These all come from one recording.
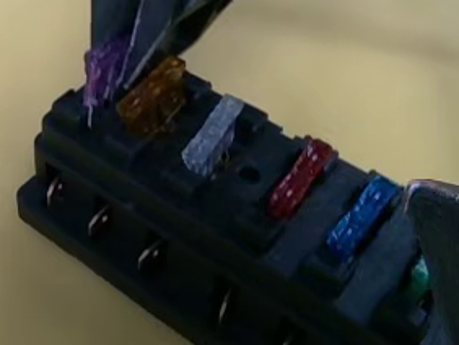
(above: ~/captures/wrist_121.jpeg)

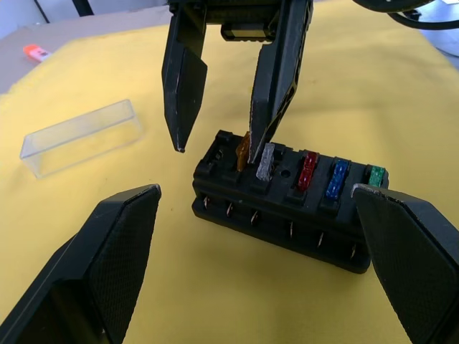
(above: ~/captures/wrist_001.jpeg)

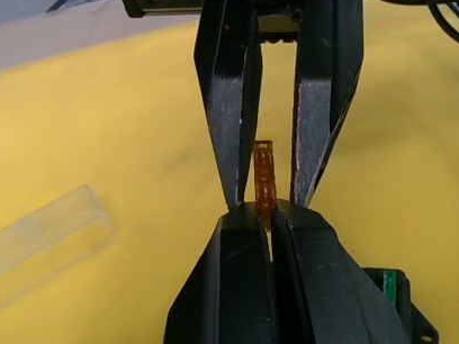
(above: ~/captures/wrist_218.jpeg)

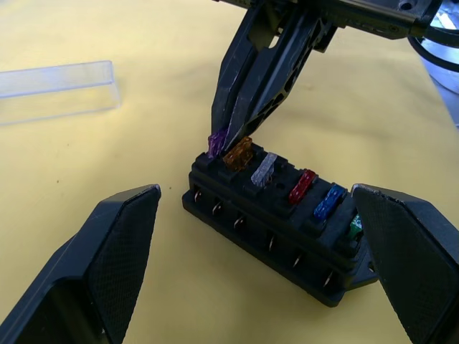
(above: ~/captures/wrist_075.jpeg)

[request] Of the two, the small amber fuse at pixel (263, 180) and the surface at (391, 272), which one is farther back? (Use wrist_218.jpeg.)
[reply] surface at (391, 272)
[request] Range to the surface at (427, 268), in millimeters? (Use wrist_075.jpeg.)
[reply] 64
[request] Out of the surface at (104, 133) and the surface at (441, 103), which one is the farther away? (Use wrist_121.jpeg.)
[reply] surface at (441, 103)
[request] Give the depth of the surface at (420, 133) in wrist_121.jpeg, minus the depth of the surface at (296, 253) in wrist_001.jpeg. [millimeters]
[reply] 47
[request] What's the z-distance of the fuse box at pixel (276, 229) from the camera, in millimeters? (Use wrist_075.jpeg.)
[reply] 128
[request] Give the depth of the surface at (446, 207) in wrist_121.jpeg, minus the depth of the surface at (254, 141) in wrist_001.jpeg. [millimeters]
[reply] -40
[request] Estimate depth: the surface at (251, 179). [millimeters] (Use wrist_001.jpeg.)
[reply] 149
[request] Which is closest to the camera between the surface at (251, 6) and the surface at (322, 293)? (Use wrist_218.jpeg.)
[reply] surface at (322, 293)
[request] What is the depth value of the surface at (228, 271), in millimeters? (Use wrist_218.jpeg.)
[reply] 70
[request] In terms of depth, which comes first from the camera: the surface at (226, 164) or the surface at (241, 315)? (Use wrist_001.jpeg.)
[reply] surface at (241, 315)
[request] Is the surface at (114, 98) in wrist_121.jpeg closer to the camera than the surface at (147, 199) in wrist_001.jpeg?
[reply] No.
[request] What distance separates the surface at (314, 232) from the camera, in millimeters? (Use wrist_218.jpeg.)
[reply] 78
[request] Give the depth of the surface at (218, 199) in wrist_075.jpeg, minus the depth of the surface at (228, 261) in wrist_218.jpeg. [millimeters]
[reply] 72
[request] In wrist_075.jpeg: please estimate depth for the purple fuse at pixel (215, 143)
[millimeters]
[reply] 143
